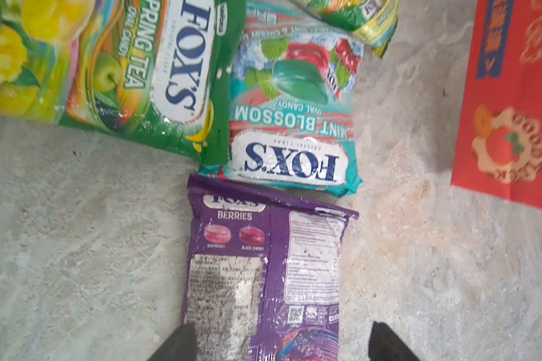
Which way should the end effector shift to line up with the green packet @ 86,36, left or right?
left
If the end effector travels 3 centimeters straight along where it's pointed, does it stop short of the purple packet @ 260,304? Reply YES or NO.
YES
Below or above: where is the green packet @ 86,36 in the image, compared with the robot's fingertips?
above
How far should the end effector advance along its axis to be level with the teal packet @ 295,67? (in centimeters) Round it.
about 16 centimeters
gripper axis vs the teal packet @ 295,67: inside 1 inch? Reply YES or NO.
NO
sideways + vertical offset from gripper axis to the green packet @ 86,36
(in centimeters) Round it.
12 centimeters left / 8 centimeters up
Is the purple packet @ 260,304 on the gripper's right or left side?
left
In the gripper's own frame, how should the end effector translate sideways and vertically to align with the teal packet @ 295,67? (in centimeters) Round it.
1 centimeter right / 6 centimeters up
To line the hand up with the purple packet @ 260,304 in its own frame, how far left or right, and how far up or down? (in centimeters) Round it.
2 centimeters left / 6 centimeters down
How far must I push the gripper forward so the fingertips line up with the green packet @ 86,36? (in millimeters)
about 122 millimeters
